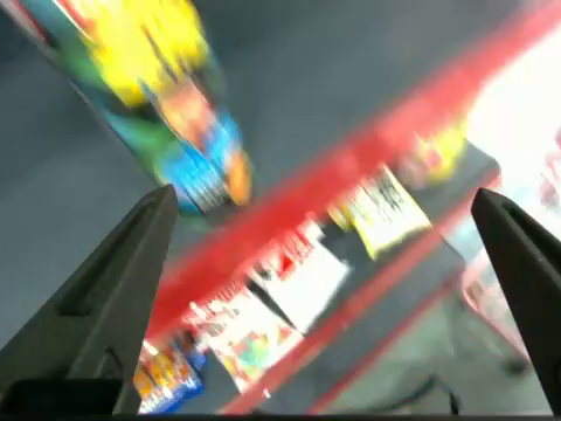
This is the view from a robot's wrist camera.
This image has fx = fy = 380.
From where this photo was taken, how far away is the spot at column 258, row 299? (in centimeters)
61.4 cm.
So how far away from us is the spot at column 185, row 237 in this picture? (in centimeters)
25.3 cm.
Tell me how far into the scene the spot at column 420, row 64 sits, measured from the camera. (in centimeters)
30.3 cm.
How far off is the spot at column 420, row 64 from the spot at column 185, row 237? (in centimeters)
22.5 cm.
